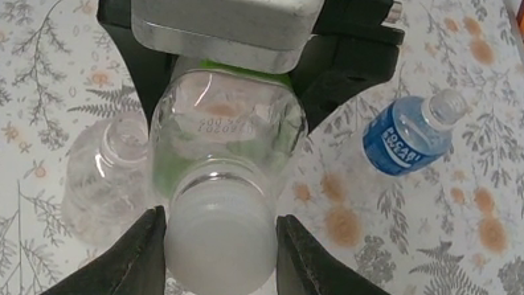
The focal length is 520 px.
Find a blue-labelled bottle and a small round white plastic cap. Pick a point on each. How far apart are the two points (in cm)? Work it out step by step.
Blue-labelled bottle: pixel (409, 134), depth: about 43.5 cm
Small round white plastic cap: pixel (221, 244), depth: about 14.6 cm
Offset in the image plane: about 16.0 cm
Depth offset = 43.5 - 14.6 = 28.9 cm
Total distance = sqrt(offset in the image plane^2 + depth offset^2) = sqrt(16.0^2 + 28.9^2) = 33.0 cm
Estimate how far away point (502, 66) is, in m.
0.707
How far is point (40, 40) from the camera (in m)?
0.485
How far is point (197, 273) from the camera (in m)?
0.151
